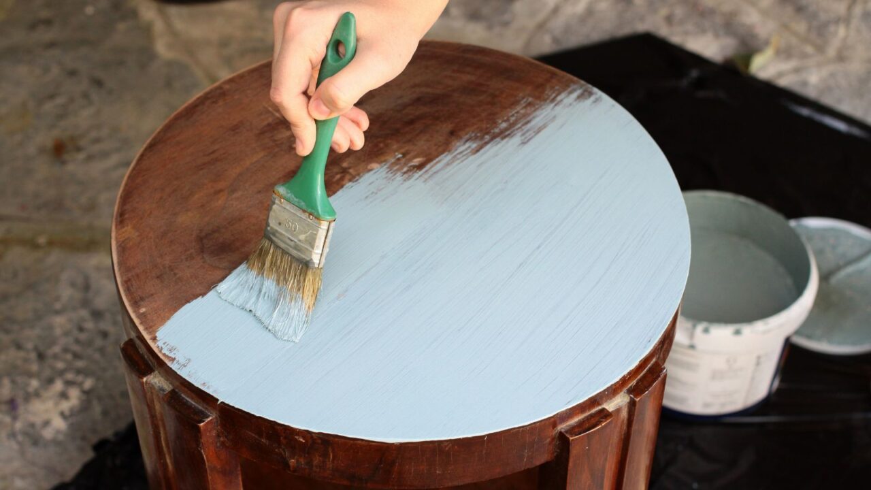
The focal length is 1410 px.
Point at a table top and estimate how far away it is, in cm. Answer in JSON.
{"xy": [417, 256], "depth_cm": 91.2}
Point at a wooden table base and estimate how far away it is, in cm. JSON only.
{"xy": [234, 461], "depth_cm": 86.8}
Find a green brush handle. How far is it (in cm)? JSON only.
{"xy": [316, 160], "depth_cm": 85.0}
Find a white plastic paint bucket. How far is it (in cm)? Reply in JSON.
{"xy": [736, 304], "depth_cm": 118.5}
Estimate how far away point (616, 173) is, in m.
0.973
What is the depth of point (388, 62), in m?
0.857
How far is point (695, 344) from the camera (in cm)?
111.4
